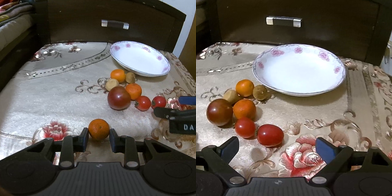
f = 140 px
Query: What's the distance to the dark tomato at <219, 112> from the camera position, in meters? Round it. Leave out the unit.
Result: 0.17
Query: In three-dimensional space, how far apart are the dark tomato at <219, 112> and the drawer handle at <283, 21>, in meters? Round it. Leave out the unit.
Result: 0.26
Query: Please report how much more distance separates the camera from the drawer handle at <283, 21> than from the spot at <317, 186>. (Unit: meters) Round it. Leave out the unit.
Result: 0.25
